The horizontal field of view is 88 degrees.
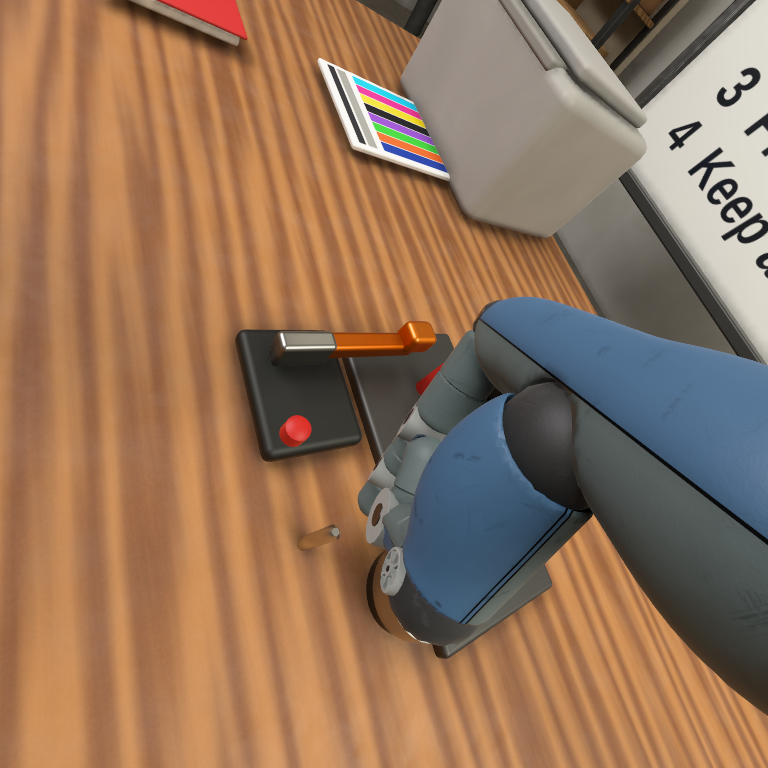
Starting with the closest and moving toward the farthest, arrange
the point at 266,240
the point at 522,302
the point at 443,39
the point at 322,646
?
the point at 522,302, the point at 322,646, the point at 266,240, the point at 443,39

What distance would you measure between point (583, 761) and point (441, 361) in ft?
1.956

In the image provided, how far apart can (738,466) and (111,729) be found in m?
0.463

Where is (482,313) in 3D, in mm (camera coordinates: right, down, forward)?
(49, -35, 196)

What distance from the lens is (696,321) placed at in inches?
106.99

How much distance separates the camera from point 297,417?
0.377 meters

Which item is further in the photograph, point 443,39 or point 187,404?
point 443,39

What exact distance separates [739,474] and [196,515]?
1.488 ft

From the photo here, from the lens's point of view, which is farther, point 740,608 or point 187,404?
point 187,404

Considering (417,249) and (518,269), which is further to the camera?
(518,269)

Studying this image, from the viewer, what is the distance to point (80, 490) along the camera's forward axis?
0.376m

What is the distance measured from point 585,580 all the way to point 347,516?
463mm

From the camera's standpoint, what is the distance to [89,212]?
0.503 m

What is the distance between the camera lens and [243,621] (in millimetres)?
398

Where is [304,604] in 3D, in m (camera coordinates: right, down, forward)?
(-0.088, 0.243, 0.434)

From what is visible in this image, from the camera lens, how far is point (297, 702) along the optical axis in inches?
15.42

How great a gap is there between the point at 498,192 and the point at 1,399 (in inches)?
39.07

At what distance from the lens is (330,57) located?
104.3 centimetres

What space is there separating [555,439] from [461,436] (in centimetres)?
2.9

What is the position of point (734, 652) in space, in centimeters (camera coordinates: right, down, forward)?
(6.0, 4.6, 6.7)

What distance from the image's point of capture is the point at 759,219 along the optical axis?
160.8 cm

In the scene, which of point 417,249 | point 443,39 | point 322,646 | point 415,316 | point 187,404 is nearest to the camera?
point 322,646

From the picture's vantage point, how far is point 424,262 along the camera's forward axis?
0.850 m
